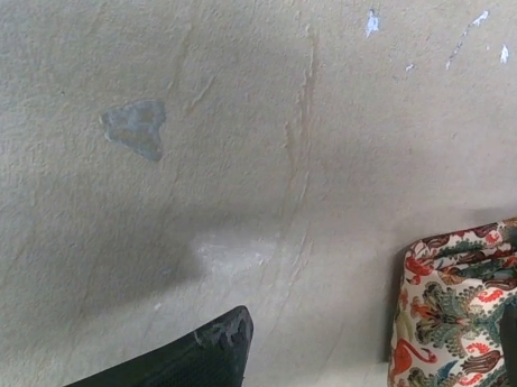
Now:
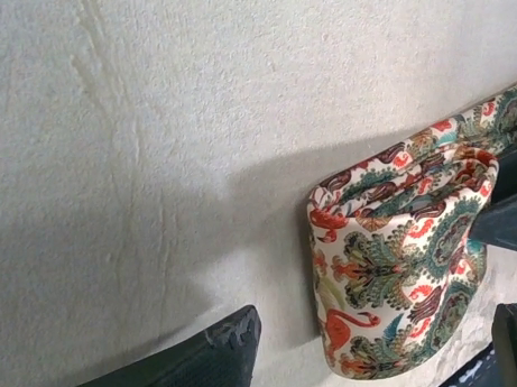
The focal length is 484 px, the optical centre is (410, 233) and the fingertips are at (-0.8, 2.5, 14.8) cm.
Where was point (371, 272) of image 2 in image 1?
[439, 317]
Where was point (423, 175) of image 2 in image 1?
[511, 253]
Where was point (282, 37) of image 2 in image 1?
[422, 130]
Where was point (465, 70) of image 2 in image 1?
out of view
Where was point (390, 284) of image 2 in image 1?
[452, 332]
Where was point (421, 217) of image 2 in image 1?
[491, 285]
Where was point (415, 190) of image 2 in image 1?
[500, 263]
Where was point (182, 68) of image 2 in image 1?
[349, 141]
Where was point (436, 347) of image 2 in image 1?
out of view
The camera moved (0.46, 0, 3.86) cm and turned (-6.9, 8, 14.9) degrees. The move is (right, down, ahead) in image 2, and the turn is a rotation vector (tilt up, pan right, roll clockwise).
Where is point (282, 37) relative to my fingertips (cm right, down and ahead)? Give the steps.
In image 1: (422, 130)
Lens distortion: small
Corrected for the turn = (422, 130) rotated by (6.9, -8, -14.9) degrees = (318, 76)
Disparity in y = 76 − 37 = 39 px
Pixels from centre = 76 − 233 = -157 px
Depth = (focal length × move down − pixels from centre × move ahead) / disparity = (484 × 0 − (-157) × 3.86) / 39 = (0 − (-606.02)) / 39 = 606.02 / 39 = 15.5 cm
Right of the camera = (x − centre x) × depth / focal length = (282 − 410) × 15.5 / 484 = -4.1 cm
Down from the camera = (y − centre y) × depth / focal length = (37 − 233) × 15.5 / 484 = -6.3 cm
From the fingertips = (right, down, depth) − fingertips = (-4.1, -6.3, 15.5) − (-0.8, 2.5, 14.8) = (-3.3, -8.8, 0.7) cm
If I closed now, would that point be between the fingertips? no
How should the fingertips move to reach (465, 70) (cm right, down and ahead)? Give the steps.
In image 1: out of view, so can't triangulate
Estimated depth ≈ 23.5 cm
Right of the camera = (x − centre x) × depth / focal length = (465 − 410) × 23.5 / 484 = 2.7 cm
Down from the camera = (y − centre y) × depth / focal length = (70 − 233) × 23.5 / 484 = -7.9 cm
From the fingertips = (right, down, depth) − fingertips = (2.7, -7.9, 23.5) − (-0.8, 2.5, 14.8) = (3.5, -10.4, 8.7) cm
If I closed now, would that point be between the fingertips? no
